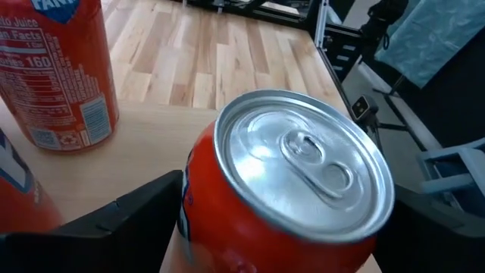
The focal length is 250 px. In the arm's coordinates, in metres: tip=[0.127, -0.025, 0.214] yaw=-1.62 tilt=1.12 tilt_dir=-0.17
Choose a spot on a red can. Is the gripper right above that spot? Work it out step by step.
Red can: pixel (29, 212)
Spot straight below the gripper: (266, 181)
Error right in the image ≈ -0.097 m
Error up in the image ≈ -0.014 m
Image right, in the arm's axes = (cos(yaw), sin(yaw)) = (cos(-1.62), sin(-1.62)) = (-0.049, -0.999)
Image up, in the arm's axes = (-sin(yaw), cos(yaw)) = (0.999, -0.049)
Move = error right × image right + error up × image up = -0.097 × (-0.049, -0.999) + (-0.014) × (0.999, -0.049) = (-0.009, 0.098) m
Goal = tip + move = (0.127, -0.025) + (-0.009, 0.098) = (0.118, 0.073) m
Length of the move = √((-0.009)² + 0.098²) = 0.098 m
Lined up (within 0.02 m)? 0.098 ≥ 0.02, so no
